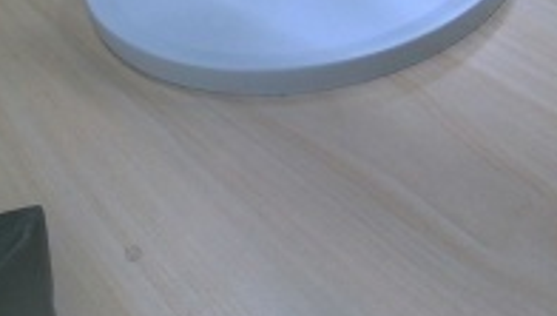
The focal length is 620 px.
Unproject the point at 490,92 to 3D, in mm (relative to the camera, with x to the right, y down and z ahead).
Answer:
(77, -24, 228)

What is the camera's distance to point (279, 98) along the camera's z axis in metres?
0.241

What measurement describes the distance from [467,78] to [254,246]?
105mm

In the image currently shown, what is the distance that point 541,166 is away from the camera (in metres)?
0.201

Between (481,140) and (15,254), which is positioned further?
(481,140)

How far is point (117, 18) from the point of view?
27.6 cm

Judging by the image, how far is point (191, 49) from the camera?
0.252 meters

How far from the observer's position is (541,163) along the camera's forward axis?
20.2 cm

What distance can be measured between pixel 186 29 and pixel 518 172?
14.5 centimetres

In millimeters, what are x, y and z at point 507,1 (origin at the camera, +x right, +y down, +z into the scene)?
(95, -65, 263)

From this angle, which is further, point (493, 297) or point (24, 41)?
point (24, 41)

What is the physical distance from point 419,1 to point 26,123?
0.549ft

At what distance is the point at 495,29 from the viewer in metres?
0.251

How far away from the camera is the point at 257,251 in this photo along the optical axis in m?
0.193

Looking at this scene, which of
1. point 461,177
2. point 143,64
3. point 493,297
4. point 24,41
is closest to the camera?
point 493,297

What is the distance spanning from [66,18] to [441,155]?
195 millimetres

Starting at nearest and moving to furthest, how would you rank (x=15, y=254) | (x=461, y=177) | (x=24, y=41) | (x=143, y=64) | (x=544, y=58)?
(x=15, y=254), (x=461, y=177), (x=544, y=58), (x=143, y=64), (x=24, y=41)

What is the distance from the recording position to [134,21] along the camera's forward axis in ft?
0.896

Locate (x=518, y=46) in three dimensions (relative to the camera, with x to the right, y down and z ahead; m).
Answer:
(0.093, -0.043, 0.242)

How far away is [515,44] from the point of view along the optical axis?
0.244m

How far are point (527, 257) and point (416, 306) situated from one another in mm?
36

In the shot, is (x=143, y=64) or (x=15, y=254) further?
(x=143, y=64)

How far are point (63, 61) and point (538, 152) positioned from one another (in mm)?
201
